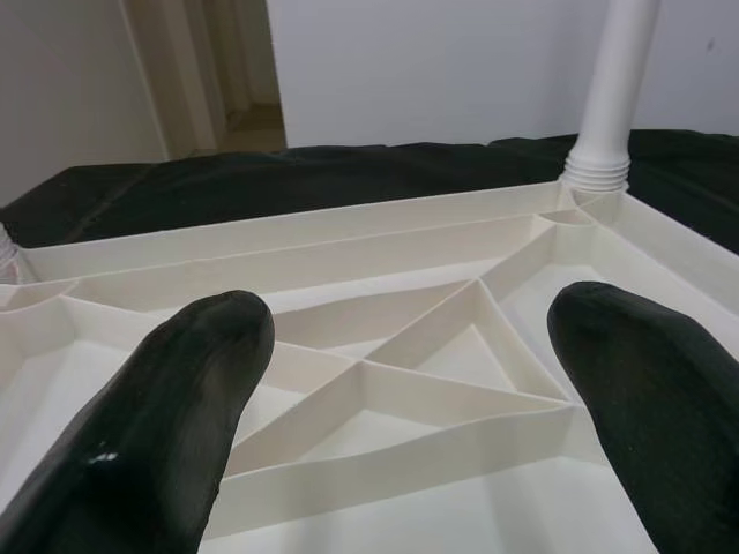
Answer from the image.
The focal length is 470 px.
Tell me the distance from the camera to the surface at [52, 338]. Use metres. A rough figure will do. Tell me briefly. -> It's about 0.26 m away.
Which is closer: the surface at [513, 405], the surface at [701, 261]? Tell me briefly. -> Looks like the surface at [513, 405].
The surface at [612, 260] — depth, in metres? A rough figure will do. Tell me briefly. -> The depth is 0.30 m.
